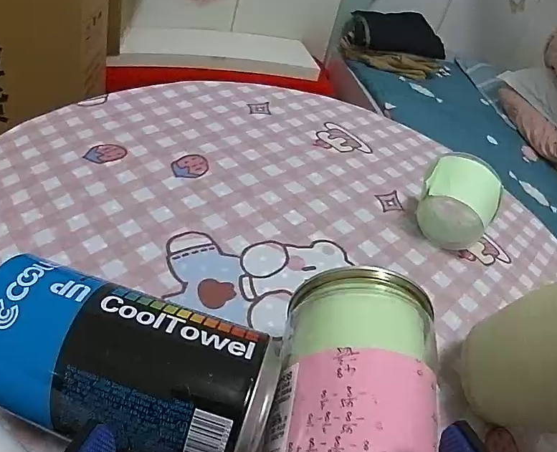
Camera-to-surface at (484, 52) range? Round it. 170 cm
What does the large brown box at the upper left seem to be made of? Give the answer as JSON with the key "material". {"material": "cardboard"}
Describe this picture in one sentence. Several containers, including a blue and black one lying on its side and a pink and green one, sit on a round table with a pink checked cover, with a bed in the background.
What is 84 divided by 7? 12
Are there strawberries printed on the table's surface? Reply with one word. Yes
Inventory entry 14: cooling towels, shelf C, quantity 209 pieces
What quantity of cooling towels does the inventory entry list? 209 pieces
